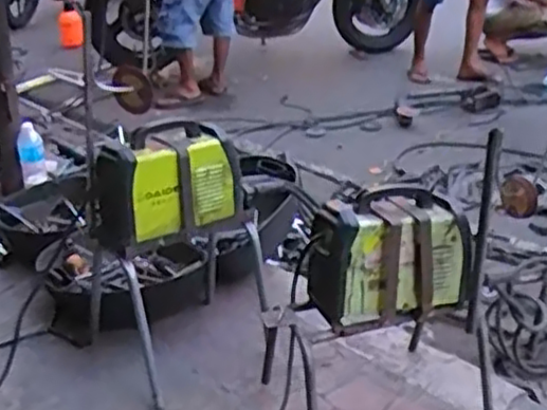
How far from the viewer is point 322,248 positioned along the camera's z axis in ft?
4.560

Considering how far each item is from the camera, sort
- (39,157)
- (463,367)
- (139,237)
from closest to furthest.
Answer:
(139,237)
(463,367)
(39,157)

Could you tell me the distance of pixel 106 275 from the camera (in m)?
1.926

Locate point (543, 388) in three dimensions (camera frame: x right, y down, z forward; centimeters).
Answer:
(66.3, 45.1, 185.3)

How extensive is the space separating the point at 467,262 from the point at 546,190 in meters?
1.448

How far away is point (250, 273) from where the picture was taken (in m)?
1.967

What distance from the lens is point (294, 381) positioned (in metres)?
1.633

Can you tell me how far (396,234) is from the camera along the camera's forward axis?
1.353 m

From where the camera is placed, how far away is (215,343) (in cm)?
182.6

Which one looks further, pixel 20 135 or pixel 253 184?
pixel 20 135

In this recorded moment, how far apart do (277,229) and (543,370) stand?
0.791m

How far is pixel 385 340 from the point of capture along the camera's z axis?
1.837 metres

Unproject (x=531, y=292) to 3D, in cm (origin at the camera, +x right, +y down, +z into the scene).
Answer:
(67.3, 22.8, 196.5)

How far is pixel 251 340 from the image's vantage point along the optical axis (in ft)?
5.926

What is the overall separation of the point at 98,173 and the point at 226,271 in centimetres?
51.9

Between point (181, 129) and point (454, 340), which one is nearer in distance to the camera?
point (181, 129)

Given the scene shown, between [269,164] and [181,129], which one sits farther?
[269,164]

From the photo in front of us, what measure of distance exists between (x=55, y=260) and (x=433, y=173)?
4.794 feet

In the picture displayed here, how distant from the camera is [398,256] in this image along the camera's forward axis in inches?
54.39

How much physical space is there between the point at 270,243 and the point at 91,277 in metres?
0.508

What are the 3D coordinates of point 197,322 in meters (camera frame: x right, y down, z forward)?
(-0.195, 0.301, 1.903)

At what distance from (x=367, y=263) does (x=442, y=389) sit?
45.5cm

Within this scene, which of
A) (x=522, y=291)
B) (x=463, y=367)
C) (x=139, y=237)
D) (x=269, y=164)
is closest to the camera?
(x=139, y=237)
